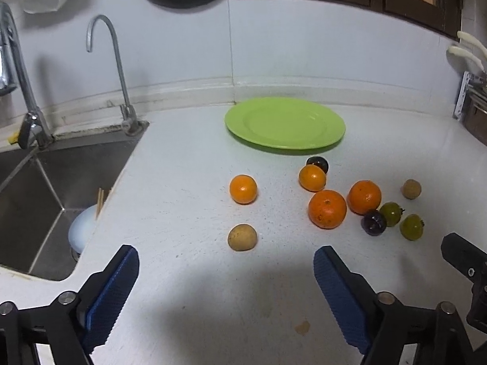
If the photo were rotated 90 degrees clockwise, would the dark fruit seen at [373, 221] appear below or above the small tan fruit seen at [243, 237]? Below.
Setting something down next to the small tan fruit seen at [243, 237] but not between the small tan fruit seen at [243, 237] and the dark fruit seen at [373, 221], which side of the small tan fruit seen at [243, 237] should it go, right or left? Left.
